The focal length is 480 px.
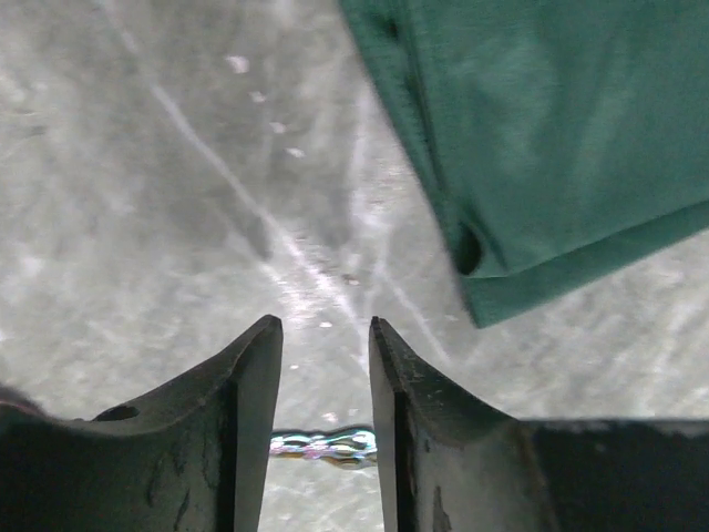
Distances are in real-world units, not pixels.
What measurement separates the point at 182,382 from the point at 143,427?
0.026 meters

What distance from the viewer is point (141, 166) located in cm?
14.2

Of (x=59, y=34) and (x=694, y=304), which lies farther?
(x=694, y=304)

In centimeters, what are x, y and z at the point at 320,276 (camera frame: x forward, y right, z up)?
(17.2, -1.2, -0.4)

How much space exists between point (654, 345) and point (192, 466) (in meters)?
0.226

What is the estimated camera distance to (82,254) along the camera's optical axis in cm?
15.1

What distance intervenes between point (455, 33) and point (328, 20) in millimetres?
38

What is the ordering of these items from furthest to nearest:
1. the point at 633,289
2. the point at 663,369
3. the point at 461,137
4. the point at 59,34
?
1. the point at 663,369
2. the point at 633,289
3. the point at 461,137
4. the point at 59,34

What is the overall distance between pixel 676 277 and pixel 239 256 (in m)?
0.182

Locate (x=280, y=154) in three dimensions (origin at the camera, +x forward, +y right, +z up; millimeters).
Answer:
(149, -23, 35)

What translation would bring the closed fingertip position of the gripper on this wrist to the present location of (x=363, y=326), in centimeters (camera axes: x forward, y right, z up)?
(3.7, 1.3, -0.5)

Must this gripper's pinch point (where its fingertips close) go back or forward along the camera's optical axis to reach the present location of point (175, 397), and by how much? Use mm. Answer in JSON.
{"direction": "back", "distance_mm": 66}

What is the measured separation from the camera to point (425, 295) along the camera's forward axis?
0.185 meters

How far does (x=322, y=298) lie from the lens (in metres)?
0.177

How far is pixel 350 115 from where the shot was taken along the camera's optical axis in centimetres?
14.7

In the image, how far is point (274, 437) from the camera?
0.204 m

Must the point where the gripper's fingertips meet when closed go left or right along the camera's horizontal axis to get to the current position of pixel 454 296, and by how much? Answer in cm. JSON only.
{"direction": "right", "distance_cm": 4.9}

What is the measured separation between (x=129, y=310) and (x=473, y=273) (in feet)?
0.402

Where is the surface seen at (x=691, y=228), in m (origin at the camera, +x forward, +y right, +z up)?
(0.187, 0.131, 0.014)

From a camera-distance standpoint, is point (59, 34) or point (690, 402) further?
point (690, 402)

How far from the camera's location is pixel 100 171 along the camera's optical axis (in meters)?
0.141

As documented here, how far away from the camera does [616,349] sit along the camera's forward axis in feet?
0.721

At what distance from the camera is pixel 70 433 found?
0.128ft

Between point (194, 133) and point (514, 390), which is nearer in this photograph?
point (194, 133)

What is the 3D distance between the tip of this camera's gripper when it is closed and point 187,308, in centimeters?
5.3

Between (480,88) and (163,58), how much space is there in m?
0.094

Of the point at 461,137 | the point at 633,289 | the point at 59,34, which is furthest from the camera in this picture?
the point at 633,289
